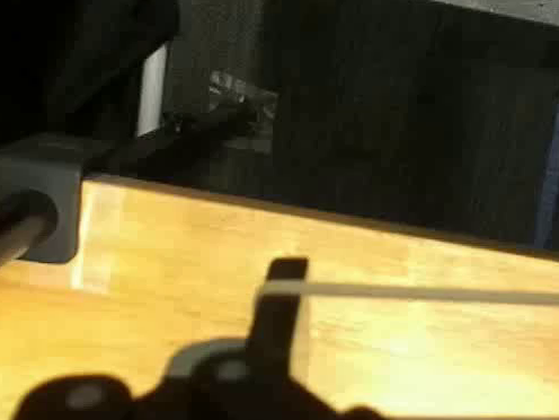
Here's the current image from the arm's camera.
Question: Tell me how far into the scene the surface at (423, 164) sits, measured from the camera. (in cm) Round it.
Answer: I'd say 119 cm.

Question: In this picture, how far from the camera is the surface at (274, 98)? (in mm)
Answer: The camera is 1203 mm from the surface at (274, 98).

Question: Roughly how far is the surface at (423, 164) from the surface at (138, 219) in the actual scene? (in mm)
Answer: Estimated: 811 mm.

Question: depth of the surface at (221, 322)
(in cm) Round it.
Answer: The depth is 44 cm.

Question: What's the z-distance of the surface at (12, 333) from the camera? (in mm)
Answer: It's about 465 mm away.

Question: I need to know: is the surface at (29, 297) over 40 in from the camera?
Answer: No.

